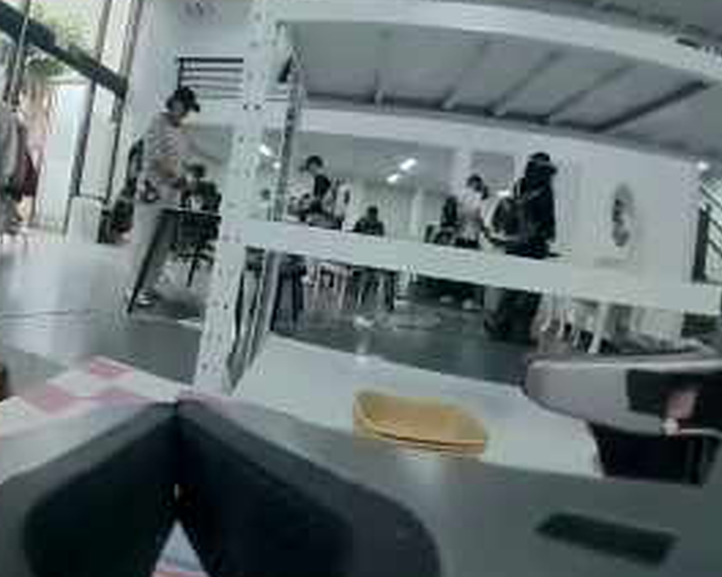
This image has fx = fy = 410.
Seen from the camera, the plate located at (179, 575) lies at a depth of 0.25 meters.
From the lens, the spot at pixel (504, 436) is about 1.03 meters away.
A string stretched from the plate located at (179, 575) to the spot at pixel (395, 343) would measure 3.09 meters.
Of the spot at pixel (231, 332) and the spot at pixel (83, 231), the one with the larger depth is the spot at pixel (83, 231).
